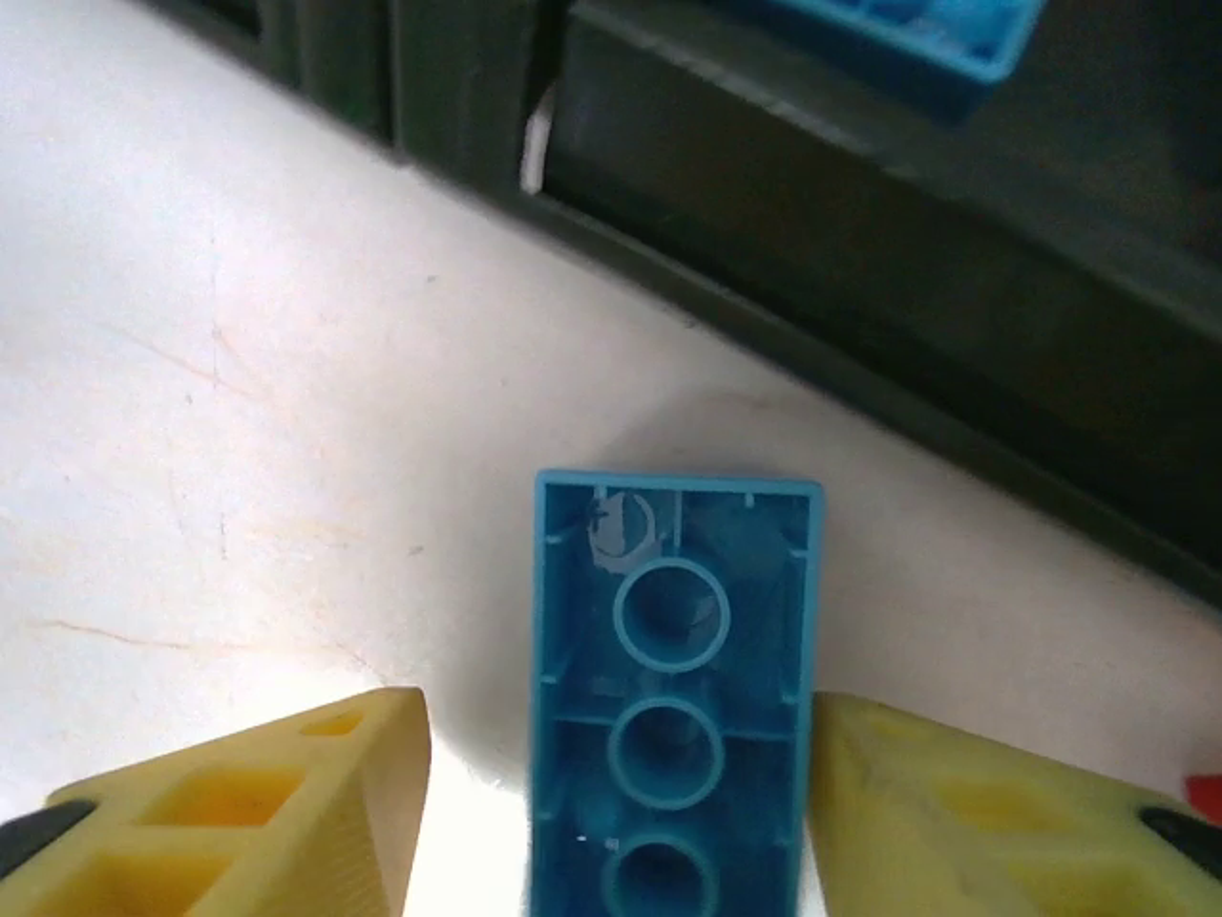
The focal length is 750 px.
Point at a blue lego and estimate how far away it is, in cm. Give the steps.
Position in the image: (676, 583)
Endpoints: (532, 693), (809, 698)
Apparent size = sqrt((809 - 532)^2 + (698 - 693)^2) = 277 px
Real size: about 3.0 cm
Distance from the camera = focal length * real size / apparent size = 750 * 3.0 / 277 = 8.1 cm
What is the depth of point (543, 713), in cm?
8.4
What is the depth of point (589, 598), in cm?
9.0
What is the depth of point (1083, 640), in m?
0.10
